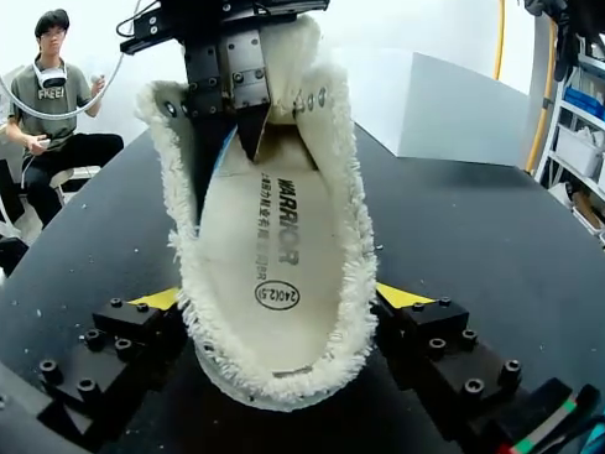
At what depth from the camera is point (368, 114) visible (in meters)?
0.39

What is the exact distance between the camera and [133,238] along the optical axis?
16.1 cm

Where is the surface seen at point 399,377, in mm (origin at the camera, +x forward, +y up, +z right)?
(79, -56, 36)

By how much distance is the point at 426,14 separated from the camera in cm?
101.7

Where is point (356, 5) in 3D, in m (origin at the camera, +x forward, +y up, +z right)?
(1.030, 1.199, 0.333)

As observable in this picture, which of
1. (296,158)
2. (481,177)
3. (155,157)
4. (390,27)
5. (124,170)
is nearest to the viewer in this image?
(296,158)

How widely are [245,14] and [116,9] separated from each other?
5.433 ft

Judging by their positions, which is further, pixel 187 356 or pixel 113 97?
pixel 113 97

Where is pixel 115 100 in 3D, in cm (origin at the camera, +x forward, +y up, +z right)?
(121.5, 78.4, -120.2)

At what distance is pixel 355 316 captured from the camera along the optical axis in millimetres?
84

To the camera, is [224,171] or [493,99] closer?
[224,171]

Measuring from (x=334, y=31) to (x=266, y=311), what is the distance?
1532 millimetres

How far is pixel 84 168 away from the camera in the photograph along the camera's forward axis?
131.4 cm

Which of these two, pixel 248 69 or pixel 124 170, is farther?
pixel 124 170

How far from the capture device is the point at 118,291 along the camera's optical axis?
124 mm

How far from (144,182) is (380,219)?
0.23 metres

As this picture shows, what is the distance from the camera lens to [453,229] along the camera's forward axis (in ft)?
0.67

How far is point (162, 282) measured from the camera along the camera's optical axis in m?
0.14

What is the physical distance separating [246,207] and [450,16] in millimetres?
1800

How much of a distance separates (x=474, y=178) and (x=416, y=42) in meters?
1.39

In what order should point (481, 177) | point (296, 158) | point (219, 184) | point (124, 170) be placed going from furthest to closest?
point (481, 177), point (124, 170), point (296, 158), point (219, 184)

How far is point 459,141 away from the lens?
1.064 feet

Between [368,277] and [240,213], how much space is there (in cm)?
6.4
